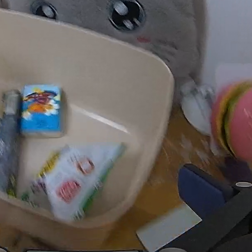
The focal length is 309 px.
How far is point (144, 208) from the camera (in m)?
0.317
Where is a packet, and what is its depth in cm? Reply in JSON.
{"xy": [78, 175], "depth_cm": 26.1}
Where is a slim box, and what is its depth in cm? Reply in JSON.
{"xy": [4, 144], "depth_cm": 33.1}
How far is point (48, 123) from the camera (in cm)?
36.0
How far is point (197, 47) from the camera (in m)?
0.394
